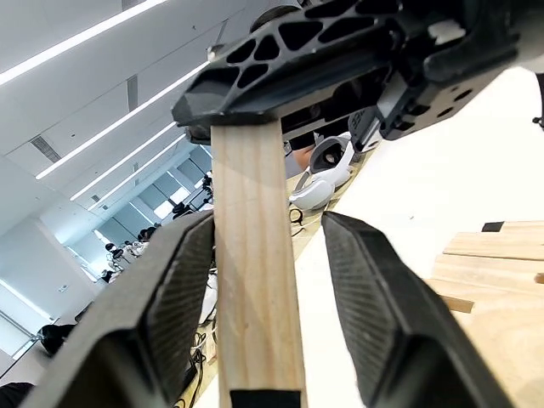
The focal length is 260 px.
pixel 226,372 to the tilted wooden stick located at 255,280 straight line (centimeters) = 2.8
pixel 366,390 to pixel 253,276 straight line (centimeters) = 4.2
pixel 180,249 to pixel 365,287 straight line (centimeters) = 4.9
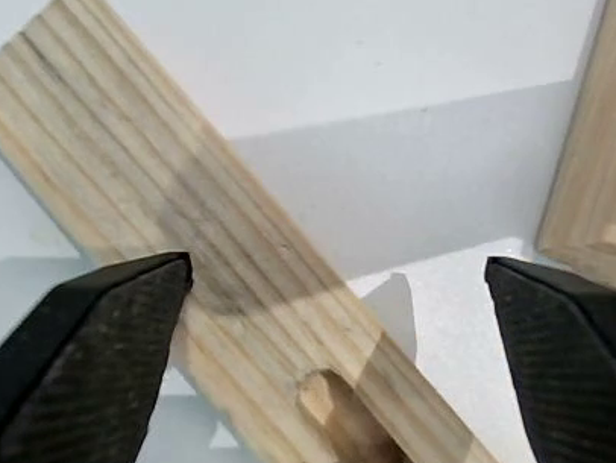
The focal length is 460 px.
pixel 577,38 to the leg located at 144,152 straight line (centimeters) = 14.1
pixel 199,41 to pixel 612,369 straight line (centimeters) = 12.9
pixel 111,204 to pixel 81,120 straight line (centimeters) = 2.1
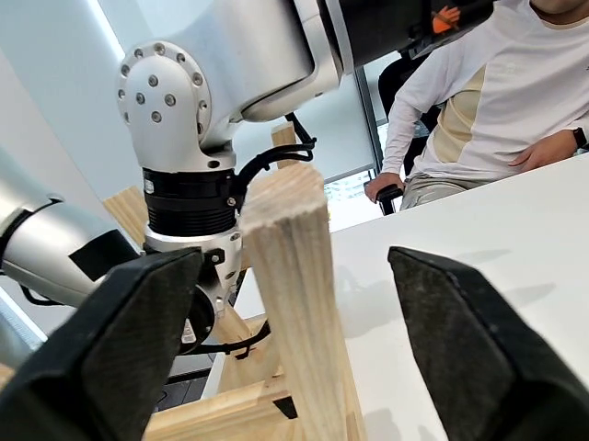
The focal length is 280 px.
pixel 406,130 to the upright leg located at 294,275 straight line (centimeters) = 106.7
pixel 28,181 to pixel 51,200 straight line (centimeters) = 2.2
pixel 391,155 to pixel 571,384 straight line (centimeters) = 108.6
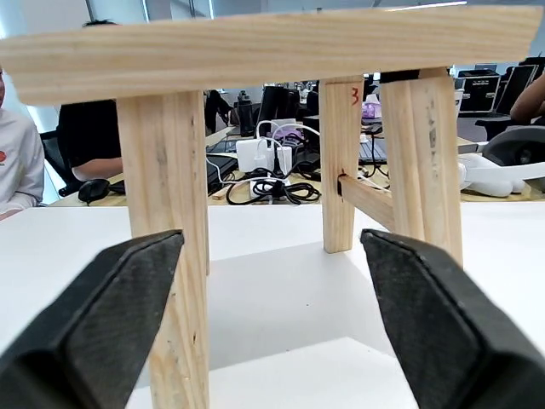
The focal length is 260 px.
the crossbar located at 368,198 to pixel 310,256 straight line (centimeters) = 13.4
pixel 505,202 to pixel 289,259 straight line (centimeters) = 38.9
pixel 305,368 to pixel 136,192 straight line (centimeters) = 18.2
